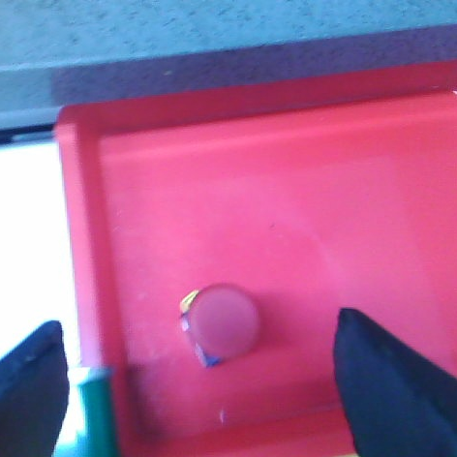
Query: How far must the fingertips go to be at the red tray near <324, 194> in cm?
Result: About 25.6 cm
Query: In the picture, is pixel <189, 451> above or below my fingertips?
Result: Below
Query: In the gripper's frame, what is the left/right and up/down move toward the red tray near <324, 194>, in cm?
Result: 9.4 cm to the right, 3.3 cm down
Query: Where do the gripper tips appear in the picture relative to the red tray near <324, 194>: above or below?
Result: Below
